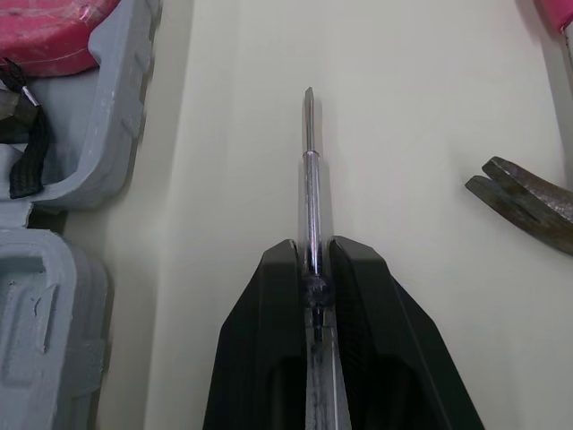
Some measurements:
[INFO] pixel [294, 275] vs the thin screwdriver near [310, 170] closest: pixel [294, 275]
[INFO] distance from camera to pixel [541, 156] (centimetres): 10.5
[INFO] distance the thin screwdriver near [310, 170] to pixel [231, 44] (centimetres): 5.9
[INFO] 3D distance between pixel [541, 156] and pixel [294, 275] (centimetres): 8.7
